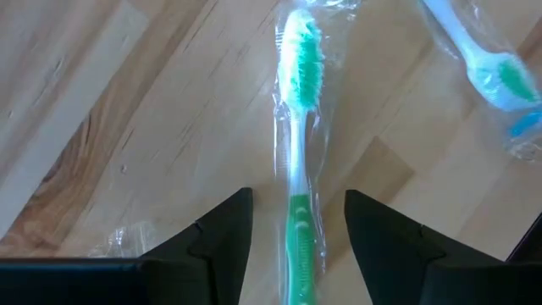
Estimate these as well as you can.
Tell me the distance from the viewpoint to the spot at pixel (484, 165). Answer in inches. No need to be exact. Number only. 5
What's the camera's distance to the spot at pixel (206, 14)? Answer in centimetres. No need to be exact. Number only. 8
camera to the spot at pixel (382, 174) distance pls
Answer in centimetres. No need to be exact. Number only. 12
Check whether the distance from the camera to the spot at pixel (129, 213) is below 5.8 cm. No
